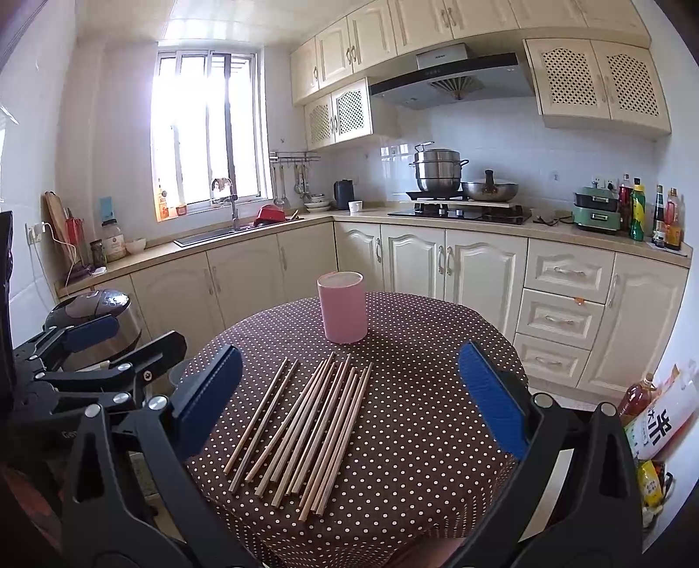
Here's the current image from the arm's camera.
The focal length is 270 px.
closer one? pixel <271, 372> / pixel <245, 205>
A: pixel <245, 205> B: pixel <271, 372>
B: pixel <271, 372>

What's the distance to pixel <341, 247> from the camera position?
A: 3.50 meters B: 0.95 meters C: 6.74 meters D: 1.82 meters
D: 1.82 meters

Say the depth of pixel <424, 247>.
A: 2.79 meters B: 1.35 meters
B: 1.35 meters

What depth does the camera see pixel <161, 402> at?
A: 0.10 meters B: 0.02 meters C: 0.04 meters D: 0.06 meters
D: 0.06 meters

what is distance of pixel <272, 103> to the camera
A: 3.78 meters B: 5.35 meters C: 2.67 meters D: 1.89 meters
D: 1.89 meters

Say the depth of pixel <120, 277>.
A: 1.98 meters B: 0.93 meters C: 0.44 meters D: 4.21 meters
B: 0.93 meters

